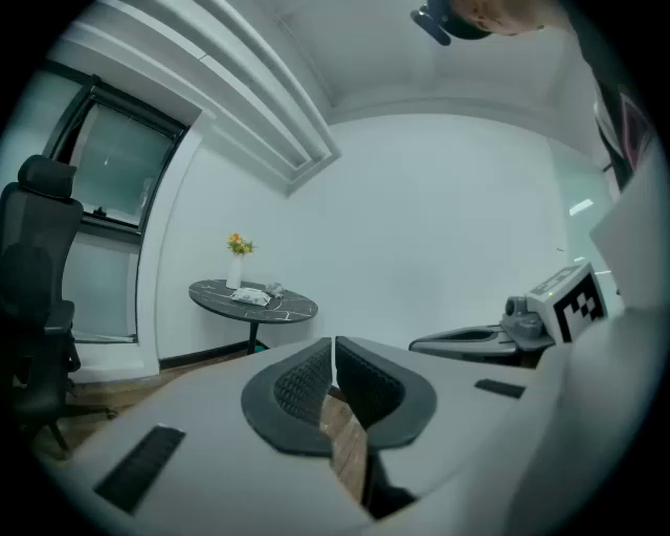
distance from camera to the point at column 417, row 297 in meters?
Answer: 0.900 m.
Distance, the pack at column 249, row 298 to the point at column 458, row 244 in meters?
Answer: 1.239 m.
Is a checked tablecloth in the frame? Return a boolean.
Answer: False
